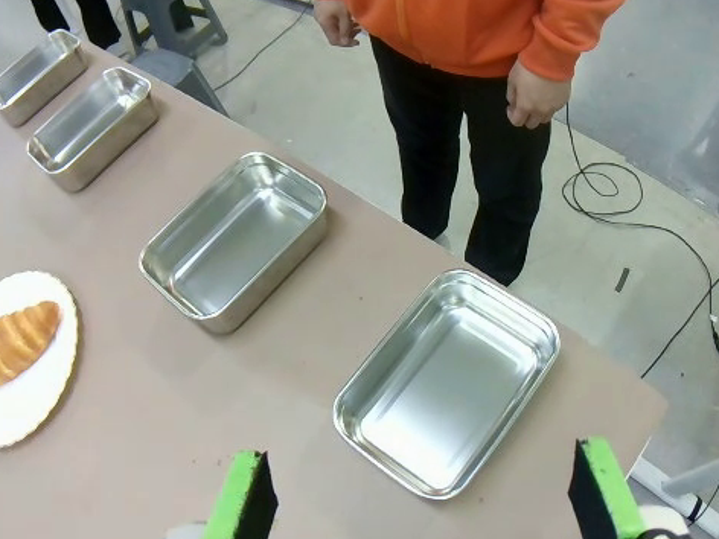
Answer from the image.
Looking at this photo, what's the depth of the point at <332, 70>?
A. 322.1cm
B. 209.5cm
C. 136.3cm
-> B.
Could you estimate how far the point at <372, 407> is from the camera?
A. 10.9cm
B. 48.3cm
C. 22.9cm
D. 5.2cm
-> B.
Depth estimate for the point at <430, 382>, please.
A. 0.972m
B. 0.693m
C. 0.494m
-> C.
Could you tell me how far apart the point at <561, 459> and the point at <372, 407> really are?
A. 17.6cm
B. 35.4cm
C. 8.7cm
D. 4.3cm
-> A.
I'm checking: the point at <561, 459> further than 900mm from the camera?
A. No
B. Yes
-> A.
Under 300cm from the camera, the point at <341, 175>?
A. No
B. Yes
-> B.
